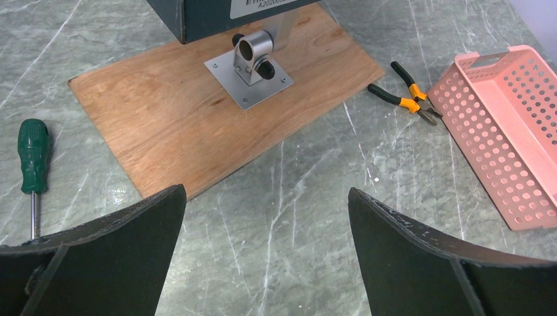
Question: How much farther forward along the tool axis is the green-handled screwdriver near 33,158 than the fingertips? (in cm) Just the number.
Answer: 11.4

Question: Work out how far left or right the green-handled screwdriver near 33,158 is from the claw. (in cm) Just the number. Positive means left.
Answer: +26.6

